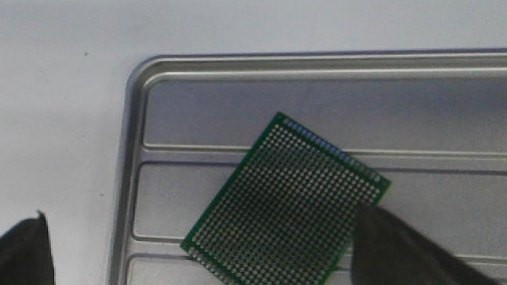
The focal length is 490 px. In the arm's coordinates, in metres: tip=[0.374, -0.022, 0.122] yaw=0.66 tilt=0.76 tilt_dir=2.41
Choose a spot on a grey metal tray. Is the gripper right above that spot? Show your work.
Grey metal tray: at (426, 117)
Where the gripper would land: (247, 280)
Offset right in the picture ~ 0.087 m
Offset up in the picture ~ 0.069 m
Picture right, in the arm's axes = (cos(yaw), sin(yaw)) = (cos(0.66), sin(0.66)) = (0.790, 0.613)
Picture up, in the arm's axes = (-sin(yaw), cos(yaw)) = (-0.613, 0.790)
Move = offset right * picture right + offset up * picture up = 0.087 * (0.790, 0.613) + 0.069 * (-0.613, 0.790) = (0.026, 0.108) m
New position = tip + move = (0.374, -0.022) + (0.026, 0.108) = (0.400, 0.086) m
Distance to move = sqrt(0.026**2 + 0.108**2) = 0.111 m
Lined up (within 0.02 m)? 0.111 >= 0.02, so no
